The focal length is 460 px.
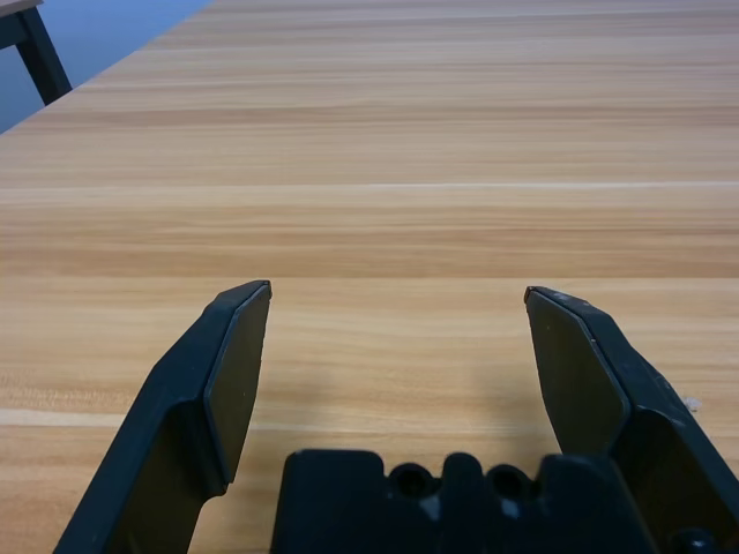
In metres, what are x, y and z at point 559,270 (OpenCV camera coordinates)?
(0.086, -0.005, 0.206)

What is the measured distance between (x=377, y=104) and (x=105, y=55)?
3.314ft

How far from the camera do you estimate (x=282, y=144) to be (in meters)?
0.328

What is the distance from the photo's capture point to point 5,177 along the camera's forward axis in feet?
0.982

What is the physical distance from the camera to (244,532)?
0.125m

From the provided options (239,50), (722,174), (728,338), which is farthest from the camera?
(239,50)

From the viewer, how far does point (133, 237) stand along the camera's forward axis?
0.788ft

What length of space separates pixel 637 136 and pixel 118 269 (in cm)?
33.7

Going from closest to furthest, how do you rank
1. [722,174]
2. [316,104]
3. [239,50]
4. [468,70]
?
[722,174], [316,104], [468,70], [239,50]

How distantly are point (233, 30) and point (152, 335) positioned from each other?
0.588 meters

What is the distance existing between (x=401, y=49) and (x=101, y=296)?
0.450 meters

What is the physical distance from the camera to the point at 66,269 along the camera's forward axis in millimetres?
219

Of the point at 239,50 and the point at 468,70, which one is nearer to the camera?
the point at 468,70

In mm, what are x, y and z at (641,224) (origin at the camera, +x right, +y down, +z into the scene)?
(140, -29, 233)

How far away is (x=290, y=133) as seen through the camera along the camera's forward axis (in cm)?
34.2

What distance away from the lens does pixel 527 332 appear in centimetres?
17.8

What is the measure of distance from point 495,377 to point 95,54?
128.2 cm

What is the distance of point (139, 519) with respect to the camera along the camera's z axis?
0.063 m

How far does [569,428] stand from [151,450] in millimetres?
80

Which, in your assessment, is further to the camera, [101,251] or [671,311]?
[101,251]

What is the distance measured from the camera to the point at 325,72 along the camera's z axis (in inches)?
18.26

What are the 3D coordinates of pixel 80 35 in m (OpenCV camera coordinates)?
(-0.674, -0.574, 1.048)

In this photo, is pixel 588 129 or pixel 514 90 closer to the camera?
pixel 588 129
